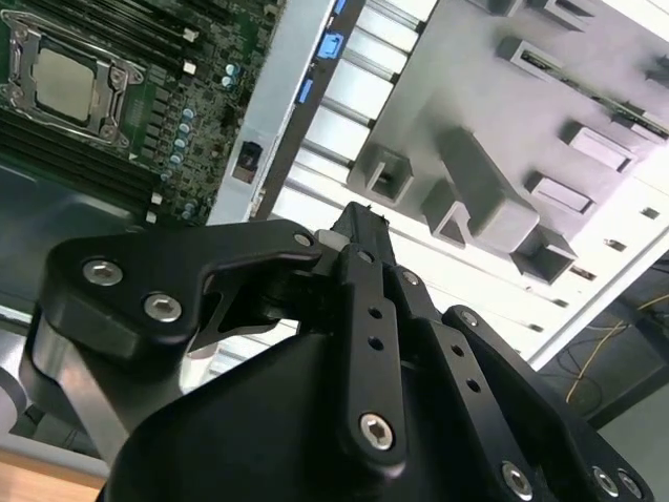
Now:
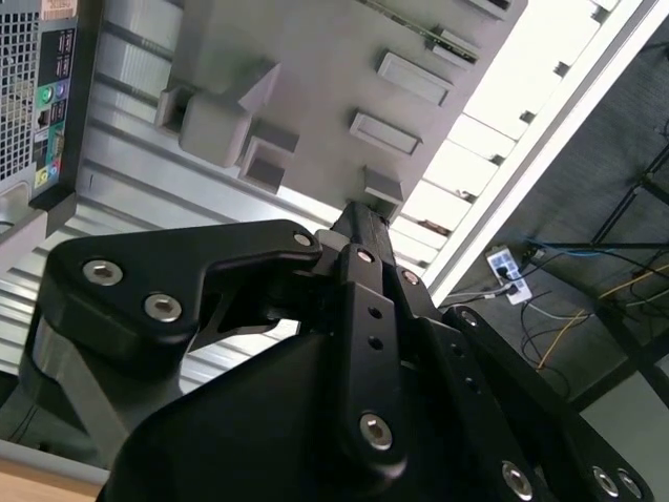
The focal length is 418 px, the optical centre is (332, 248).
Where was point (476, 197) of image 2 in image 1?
[625, 246]
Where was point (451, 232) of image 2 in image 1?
[594, 276]
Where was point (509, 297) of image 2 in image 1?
hidden
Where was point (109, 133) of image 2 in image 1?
[296, 189]
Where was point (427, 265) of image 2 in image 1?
[566, 304]
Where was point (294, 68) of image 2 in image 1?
[487, 137]
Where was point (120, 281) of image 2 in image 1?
on the gripper
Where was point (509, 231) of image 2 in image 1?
hidden
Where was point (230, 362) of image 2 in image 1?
hidden
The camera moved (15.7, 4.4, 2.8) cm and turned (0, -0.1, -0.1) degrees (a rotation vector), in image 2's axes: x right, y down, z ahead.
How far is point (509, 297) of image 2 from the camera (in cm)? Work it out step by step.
Same point in image 1: hidden, so can't triangulate
Depth ~ 142.3 cm
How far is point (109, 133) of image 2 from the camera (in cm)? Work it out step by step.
Same point in image 1: (296, 189)
Lens distortion: small
Without the rotation = (296, 189) rotated by (0, 0.1, 0.1) degrees = (297, 189)
Disparity in x = 297 - 109 = 188 px
Pixels from centre = 297 - 332 = -35 px
Depth = (focal length * move right - pixels from centre * move ahead) / disparity = (418 * 15.7 - (-35) * 2.8) / 188 = (6562.6 - (-98)) / 188 = 6660.6 / 188 = 35.4 cm
